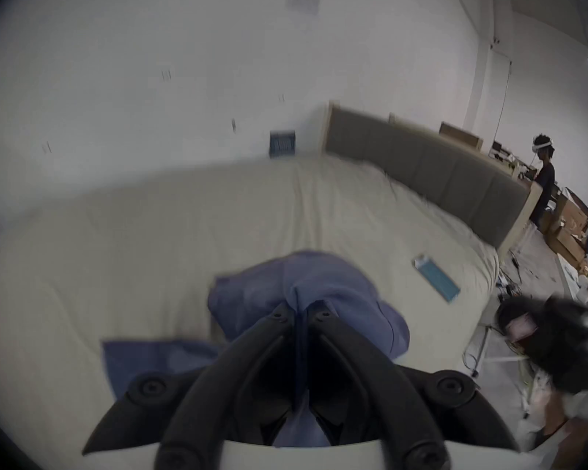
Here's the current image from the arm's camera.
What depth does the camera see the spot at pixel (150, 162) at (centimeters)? about 79.6 cm
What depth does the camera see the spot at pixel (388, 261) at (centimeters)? about 53.4 cm
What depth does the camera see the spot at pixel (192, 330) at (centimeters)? about 32.6 cm
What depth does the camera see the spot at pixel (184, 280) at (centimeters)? about 40.5 cm
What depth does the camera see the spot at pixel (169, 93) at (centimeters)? about 66.7 cm
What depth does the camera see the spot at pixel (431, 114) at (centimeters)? about 195.1 cm
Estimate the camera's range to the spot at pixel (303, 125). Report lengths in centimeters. about 117.3 cm
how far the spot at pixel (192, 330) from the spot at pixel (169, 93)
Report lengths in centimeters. about 93.6 cm
